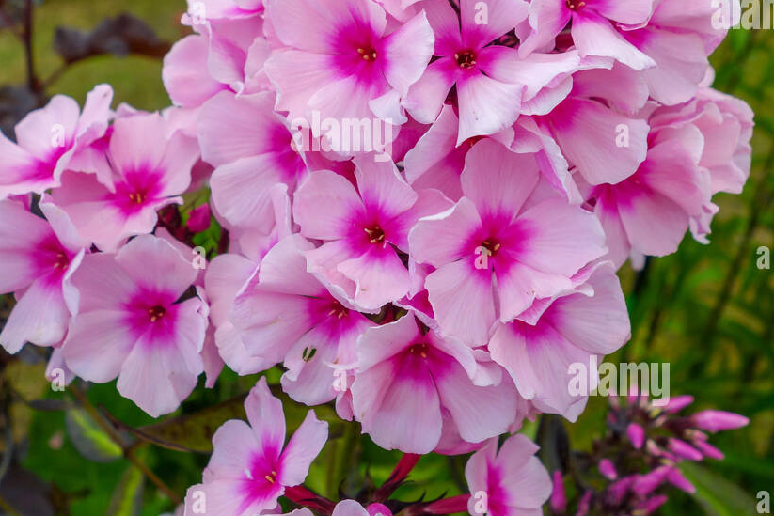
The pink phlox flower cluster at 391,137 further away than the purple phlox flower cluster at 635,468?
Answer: no
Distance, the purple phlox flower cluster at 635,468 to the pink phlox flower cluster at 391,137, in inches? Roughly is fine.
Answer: roughly 5 in
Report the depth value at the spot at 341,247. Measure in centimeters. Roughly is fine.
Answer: roughly 25 cm
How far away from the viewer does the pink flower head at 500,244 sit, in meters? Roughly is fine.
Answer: roughly 0.25 m
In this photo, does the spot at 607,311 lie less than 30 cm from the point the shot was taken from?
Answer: yes
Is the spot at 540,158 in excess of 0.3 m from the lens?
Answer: no
